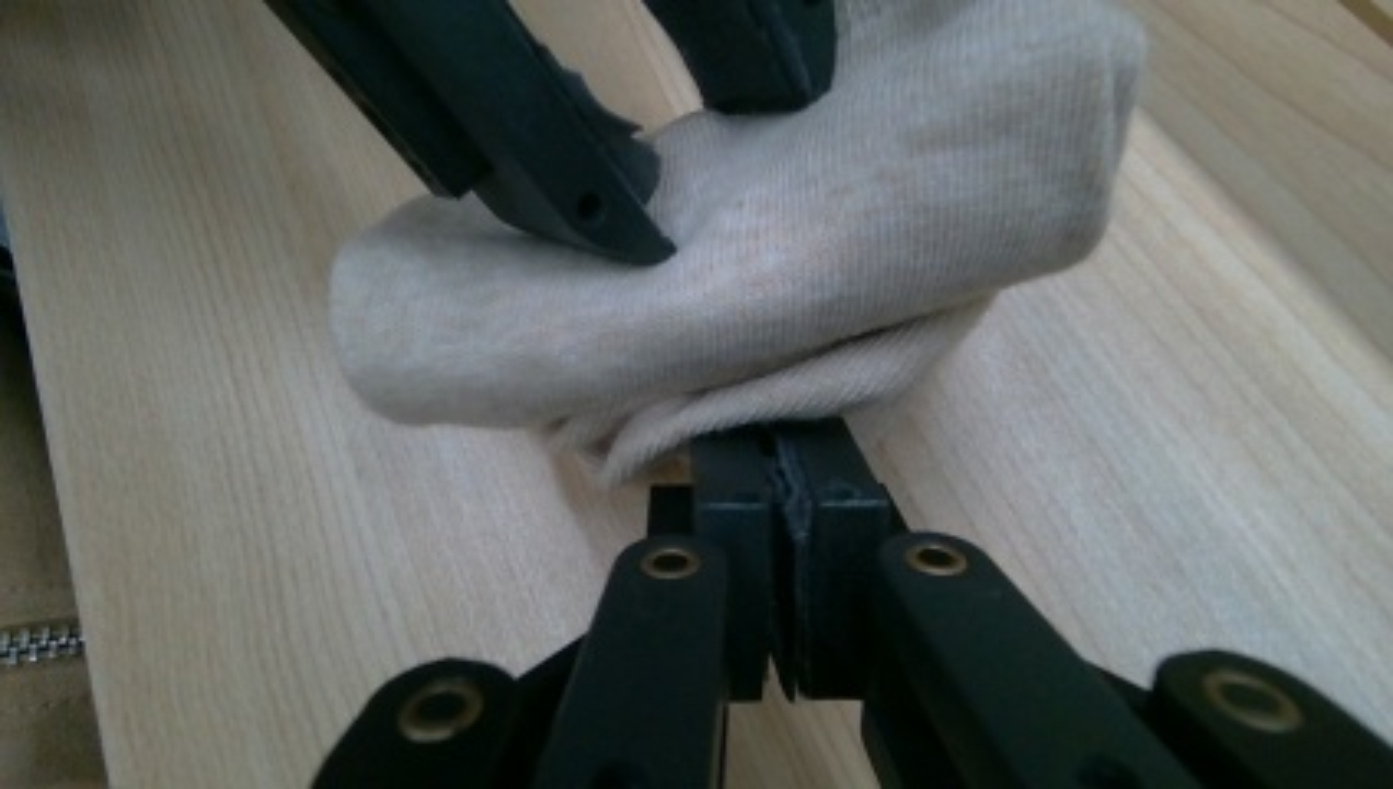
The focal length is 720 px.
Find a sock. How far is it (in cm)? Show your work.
Location: (773, 248)
Edge pixels: (395, 419), (1142, 68)
Apparent span = sqrt((1142 - 395)**2 + (419 - 68)**2) = 825 px
True span ~ 8.3 cm
Distance from the camera = focal length * true span / apparent span = 720 * 8.3 / 825 = 7.2 cm
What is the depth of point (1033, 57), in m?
0.06
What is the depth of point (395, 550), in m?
0.12
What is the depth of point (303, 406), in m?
0.12
